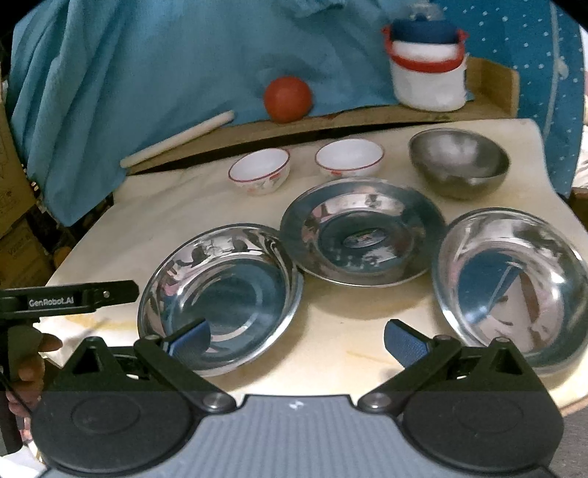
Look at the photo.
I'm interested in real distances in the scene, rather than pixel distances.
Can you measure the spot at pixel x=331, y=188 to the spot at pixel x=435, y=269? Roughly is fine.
15 cm

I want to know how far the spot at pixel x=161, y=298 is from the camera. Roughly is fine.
25 cm

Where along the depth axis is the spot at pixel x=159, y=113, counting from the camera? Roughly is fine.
38 cm

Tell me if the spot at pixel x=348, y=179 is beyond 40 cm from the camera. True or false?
false

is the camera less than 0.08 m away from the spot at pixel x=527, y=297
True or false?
false

